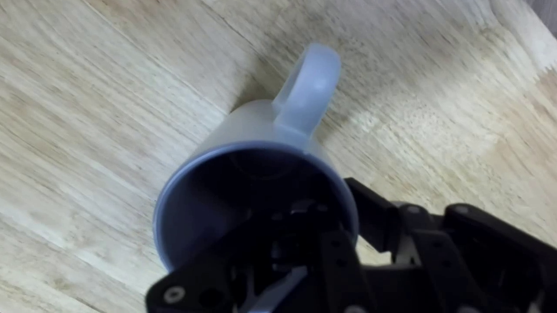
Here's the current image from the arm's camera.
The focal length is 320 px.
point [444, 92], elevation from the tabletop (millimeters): 0
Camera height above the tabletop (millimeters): 237
